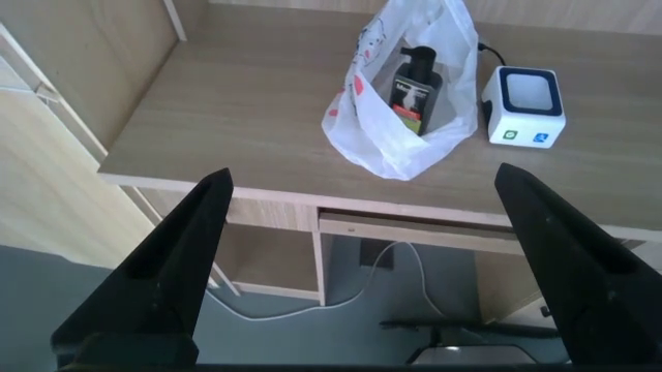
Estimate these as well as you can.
Pixel <495, 215> to pixel <210, 26>, how far? [mm] A rough figure will do.
623 mm

Compare the depth of pixel <210, 26> and pixel <448, 265>. Which is farther?
Pixel <448, 265>

Pixel <508, 81> closer than pixel <24, 89>?
No

I want to know how far pixel <495, 215> is from the camera. [mm] A rough figure will do.
449 mm

What distance is pixel <454, 90> from the camera at? [mm] A rough figure will do.
535 mm

Pixel <458, 251> — depth? [mm] A rough figure will do.
1152 mm

